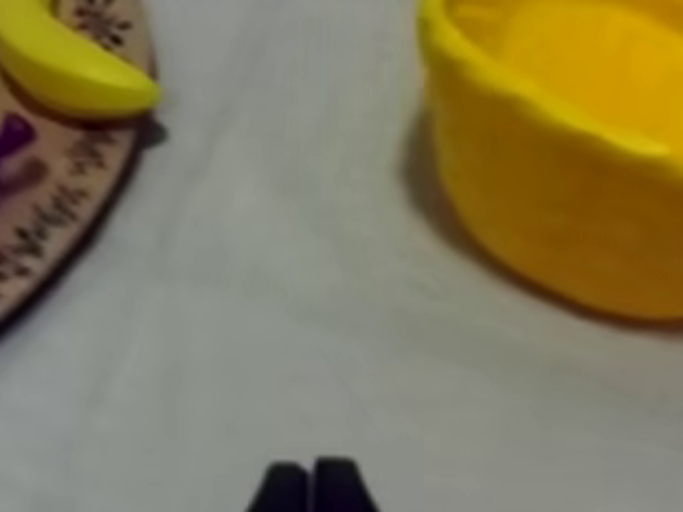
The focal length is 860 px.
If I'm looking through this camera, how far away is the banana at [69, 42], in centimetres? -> Approximately 34.2 centimetres.
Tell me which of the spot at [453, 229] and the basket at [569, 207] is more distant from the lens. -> The spot at [453, 229] is farther.
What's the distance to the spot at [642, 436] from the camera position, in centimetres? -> Looks like 31.0 centimetres.
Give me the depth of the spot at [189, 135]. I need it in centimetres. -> Maybe 37.2 centimetres.
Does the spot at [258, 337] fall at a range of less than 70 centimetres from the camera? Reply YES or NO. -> YES
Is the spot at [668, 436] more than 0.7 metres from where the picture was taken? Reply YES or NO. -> NO
